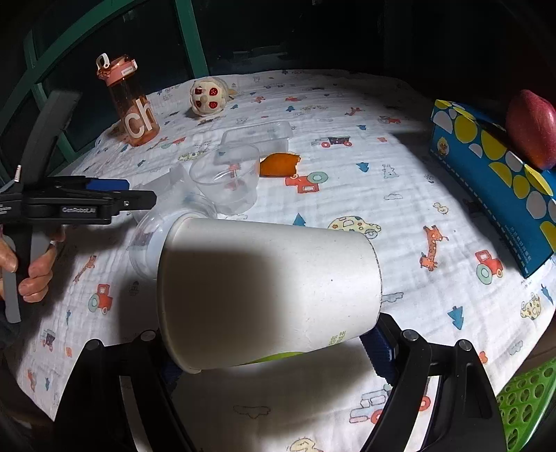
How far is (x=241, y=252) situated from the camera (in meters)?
0.072

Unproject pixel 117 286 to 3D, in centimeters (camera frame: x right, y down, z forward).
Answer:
(-15.9, 4.9, 16.4)

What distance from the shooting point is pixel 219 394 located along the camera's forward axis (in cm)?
10.5

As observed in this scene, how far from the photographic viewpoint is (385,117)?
301mm

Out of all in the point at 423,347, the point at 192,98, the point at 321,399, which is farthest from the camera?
the point at 192,98

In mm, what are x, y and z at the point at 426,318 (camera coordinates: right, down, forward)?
(104, 57, 114)

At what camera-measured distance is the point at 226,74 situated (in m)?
0.481

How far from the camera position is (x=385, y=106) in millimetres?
335

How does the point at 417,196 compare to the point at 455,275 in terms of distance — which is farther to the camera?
the point at 417,196

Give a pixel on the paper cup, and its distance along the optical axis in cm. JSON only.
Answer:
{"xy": [267, 296], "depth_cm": 6.8}

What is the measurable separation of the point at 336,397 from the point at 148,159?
1.339 feet

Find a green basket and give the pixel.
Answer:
(524, 399)

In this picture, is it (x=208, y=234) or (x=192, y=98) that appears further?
(x=192, y=98)

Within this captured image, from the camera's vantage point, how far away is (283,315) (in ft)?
0.222

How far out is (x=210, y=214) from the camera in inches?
8.03

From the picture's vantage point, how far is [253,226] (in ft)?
0.266

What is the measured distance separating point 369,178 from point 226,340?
0.208m

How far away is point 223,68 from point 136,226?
1.767 ft

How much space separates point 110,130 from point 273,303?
797 millimetres
